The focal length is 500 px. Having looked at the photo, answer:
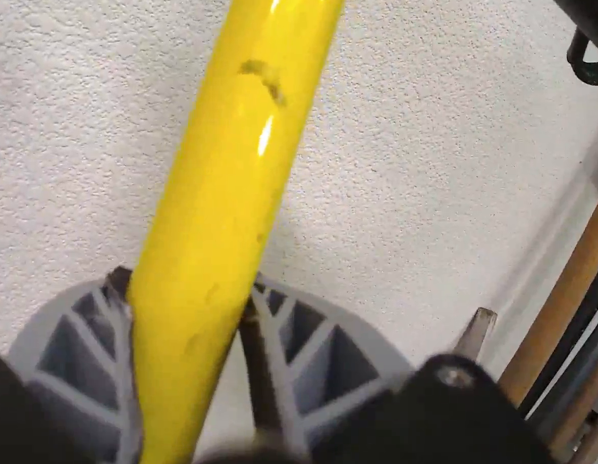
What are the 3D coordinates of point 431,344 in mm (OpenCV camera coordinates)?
(151, 128, 597)

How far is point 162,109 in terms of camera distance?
0.278 m

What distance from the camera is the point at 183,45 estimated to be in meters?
0.266

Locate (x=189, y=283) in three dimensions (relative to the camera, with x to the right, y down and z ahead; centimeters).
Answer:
(-2.2, 1.1, 10.3)

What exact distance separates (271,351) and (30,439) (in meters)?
0.045

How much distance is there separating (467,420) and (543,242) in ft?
2.106

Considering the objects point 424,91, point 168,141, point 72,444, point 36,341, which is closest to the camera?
point 72,444

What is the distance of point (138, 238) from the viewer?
311mm

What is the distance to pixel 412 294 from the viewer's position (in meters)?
0.524

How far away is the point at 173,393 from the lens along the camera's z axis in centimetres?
10.5

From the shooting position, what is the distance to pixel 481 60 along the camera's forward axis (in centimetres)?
42.3

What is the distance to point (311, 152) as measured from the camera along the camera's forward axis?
0.360 metres

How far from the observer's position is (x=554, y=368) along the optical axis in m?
0.761

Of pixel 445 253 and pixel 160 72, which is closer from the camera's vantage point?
pixel 160 72

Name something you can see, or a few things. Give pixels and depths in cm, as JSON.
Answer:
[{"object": "yellow pole", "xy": [272, 33], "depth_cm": 10.1}]

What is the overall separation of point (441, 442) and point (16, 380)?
0.063 meters

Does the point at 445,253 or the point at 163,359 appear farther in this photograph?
the point at 445,253

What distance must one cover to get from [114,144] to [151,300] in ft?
0.636
